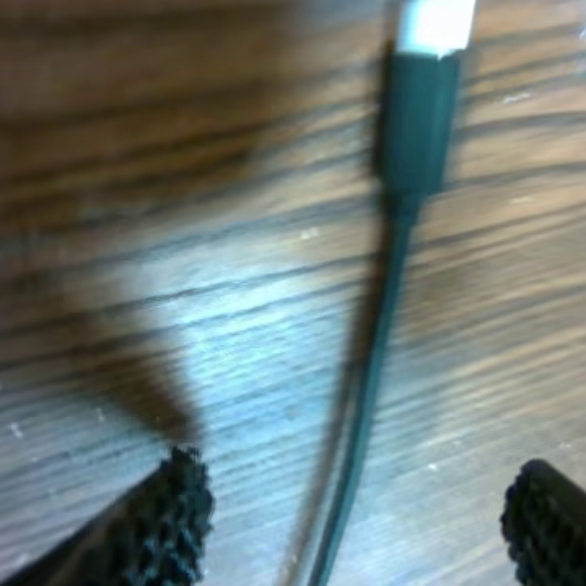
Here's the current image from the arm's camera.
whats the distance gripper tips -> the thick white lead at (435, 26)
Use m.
Roughly 0.076 metres.

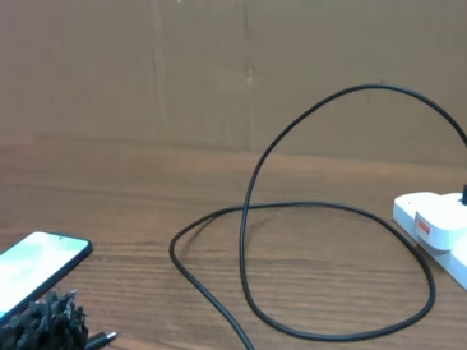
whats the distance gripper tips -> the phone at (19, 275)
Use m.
Roughly 0.375 metres.

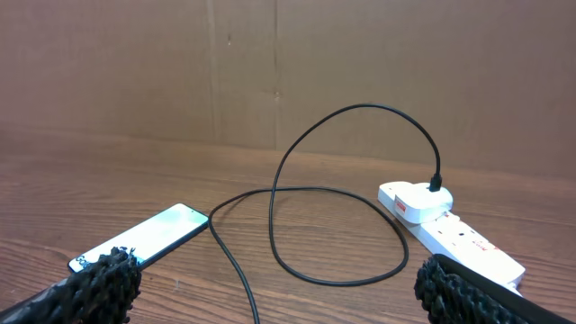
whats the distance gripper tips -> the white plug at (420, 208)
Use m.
Roughly 0.319 metres.

